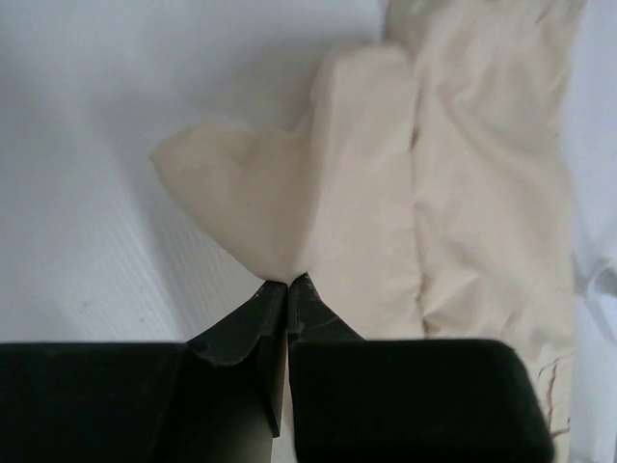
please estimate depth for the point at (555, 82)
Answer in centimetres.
about 34.4 centimetres

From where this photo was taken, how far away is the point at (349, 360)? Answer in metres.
about 0.034 metres

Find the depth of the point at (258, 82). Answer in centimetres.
about 25.1 centimetres

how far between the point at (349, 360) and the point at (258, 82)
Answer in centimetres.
about 24.9 centimetres

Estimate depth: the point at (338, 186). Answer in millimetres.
about 240 millimetres

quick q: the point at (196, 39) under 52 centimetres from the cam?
yep

